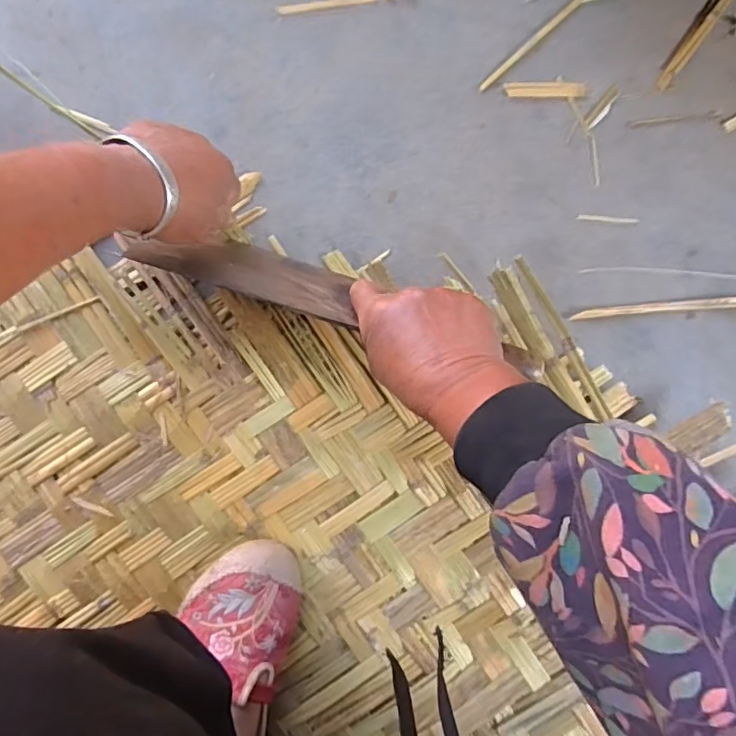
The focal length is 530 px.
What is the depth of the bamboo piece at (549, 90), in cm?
47.4
